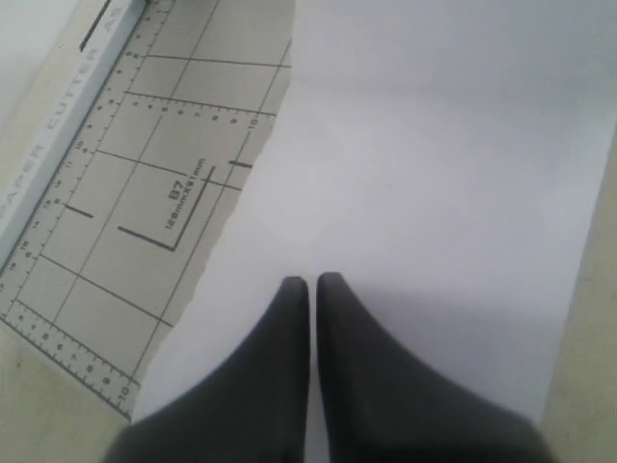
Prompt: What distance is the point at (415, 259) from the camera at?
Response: About 12.8 cm.

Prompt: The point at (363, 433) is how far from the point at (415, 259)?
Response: About 7.5 cm.

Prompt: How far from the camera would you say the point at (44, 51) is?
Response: About 35.0 cm.

